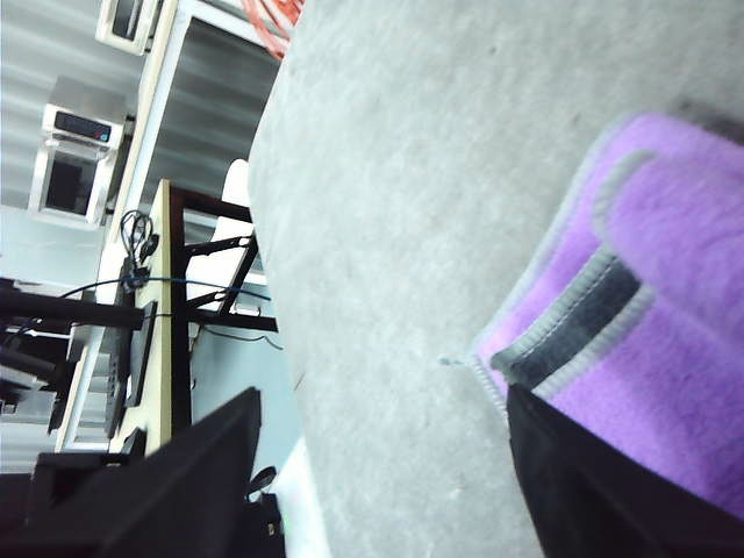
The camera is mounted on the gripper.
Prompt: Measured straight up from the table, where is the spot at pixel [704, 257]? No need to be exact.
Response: 1 inch

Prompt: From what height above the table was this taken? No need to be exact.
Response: 6 inches

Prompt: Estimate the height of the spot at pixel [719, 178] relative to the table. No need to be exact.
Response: 1 inch

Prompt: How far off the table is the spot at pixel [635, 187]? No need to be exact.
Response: 1 inch

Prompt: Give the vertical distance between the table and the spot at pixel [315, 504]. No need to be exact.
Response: 0 inches

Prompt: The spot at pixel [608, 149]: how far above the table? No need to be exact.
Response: 1 inch

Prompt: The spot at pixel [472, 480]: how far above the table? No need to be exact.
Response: 0 inches

